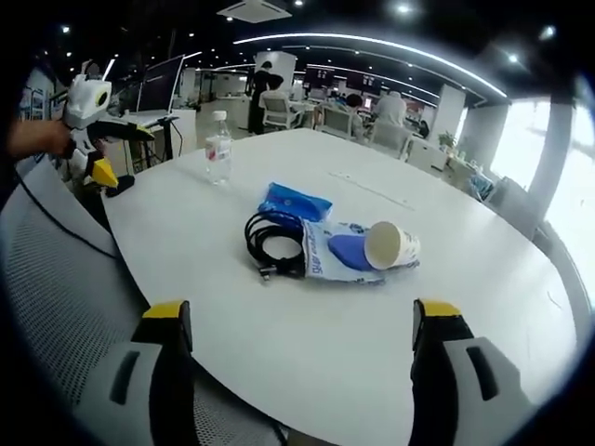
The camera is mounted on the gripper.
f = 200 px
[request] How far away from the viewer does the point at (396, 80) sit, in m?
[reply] 3.98
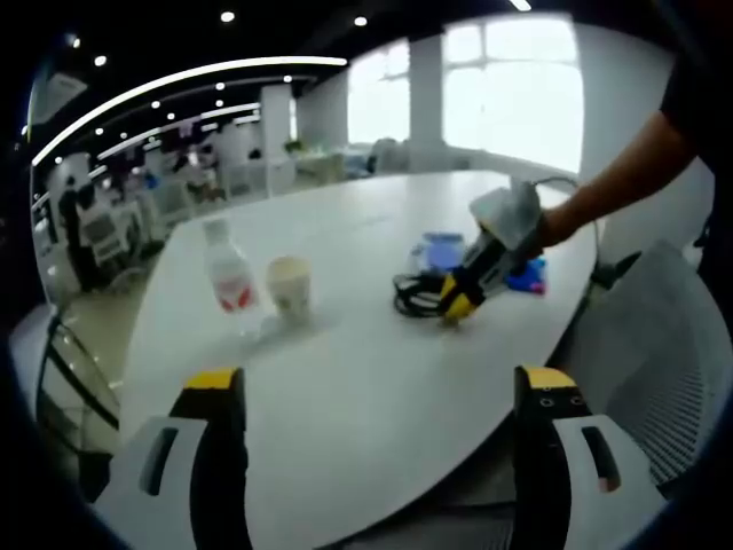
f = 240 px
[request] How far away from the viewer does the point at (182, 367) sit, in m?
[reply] 0.24
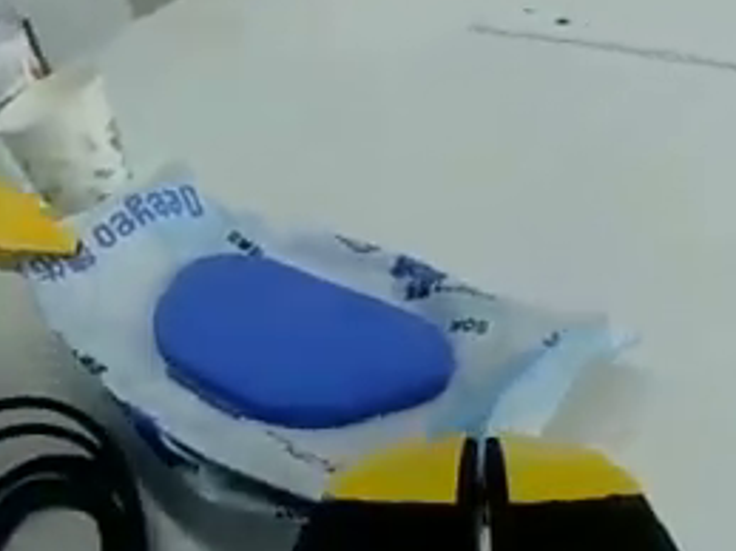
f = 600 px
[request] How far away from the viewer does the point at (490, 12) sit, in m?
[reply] 0.43
